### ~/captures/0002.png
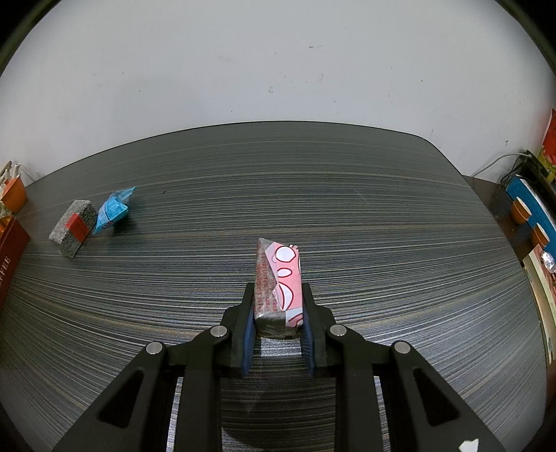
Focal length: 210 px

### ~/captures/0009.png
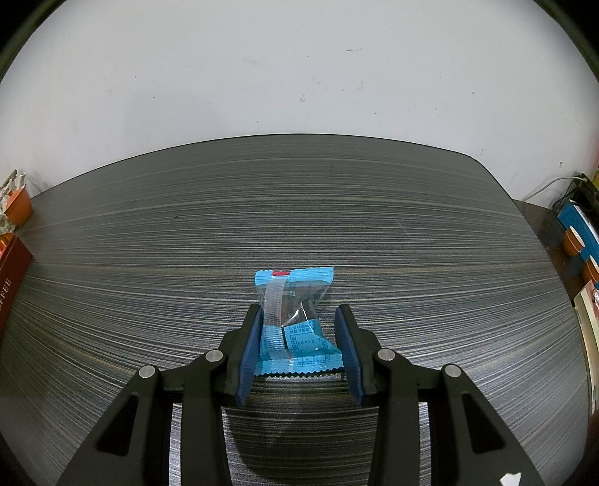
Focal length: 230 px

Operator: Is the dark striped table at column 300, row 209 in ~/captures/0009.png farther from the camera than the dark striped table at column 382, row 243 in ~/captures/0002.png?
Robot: Yes
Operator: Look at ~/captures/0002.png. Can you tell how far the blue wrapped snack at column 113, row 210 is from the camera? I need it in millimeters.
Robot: 148 mm
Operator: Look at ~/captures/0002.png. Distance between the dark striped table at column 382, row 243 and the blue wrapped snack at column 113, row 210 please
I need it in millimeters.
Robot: 228 mm
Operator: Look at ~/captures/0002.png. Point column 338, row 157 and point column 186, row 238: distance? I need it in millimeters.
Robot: 191 mm
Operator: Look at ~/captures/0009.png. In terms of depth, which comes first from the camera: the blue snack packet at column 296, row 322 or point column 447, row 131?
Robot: The blue snack packet at column 296, row 322
